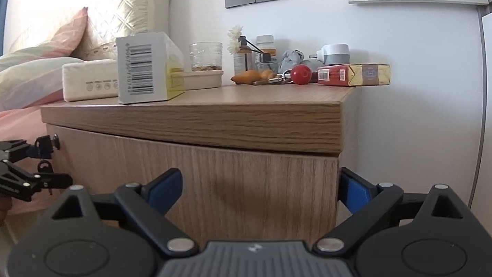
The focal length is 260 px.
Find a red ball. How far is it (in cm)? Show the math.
Location: (300, 74)
Endpoints: (290, 74), (311, 74)
Span in the image = 311 - 290 = 21 px
Actual span ≈ 3.1 cm
Depth = focal length × actual span / span in the image = 260 × 3.1 / 21 = 38.4 cm
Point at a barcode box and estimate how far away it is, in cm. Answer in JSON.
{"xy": [149, 59], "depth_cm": 17.6}
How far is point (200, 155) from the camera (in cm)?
14.2
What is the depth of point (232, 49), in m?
0.56
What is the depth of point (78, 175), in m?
0.23
